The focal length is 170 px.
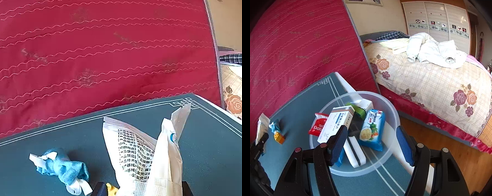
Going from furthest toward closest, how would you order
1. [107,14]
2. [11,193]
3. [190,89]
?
[190,89] > [107,14] > [11,193]

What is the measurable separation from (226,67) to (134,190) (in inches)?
47.58

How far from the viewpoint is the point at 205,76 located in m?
0.712

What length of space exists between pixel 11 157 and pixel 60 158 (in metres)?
0.175

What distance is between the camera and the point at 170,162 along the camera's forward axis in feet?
0.286

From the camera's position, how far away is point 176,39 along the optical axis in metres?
0.654

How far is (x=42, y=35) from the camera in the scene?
0.495 metres

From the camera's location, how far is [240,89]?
2.805 ft

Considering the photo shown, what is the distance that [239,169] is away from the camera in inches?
8.66

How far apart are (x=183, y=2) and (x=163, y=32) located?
0.752 ft

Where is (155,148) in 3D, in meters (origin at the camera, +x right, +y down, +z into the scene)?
(0.021, 0.030, 0.097)

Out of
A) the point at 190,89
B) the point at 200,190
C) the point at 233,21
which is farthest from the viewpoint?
the point at 233,21

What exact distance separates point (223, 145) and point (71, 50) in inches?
20.10

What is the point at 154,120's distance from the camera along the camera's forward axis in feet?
1.295

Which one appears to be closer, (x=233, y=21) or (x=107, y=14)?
(x=107, y=14)

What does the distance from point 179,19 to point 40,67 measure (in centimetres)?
57.4

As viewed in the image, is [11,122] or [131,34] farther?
[131,34]

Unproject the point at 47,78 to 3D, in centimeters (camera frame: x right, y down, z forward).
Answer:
(-23.5, -7.4, 51.5)

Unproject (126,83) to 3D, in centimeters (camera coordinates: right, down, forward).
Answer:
(1.8, -4.9, 59.1)

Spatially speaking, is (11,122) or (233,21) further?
(233,21)

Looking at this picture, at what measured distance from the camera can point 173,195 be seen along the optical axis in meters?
0.071

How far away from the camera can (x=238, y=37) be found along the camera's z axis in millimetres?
2473

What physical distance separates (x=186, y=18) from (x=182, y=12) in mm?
34
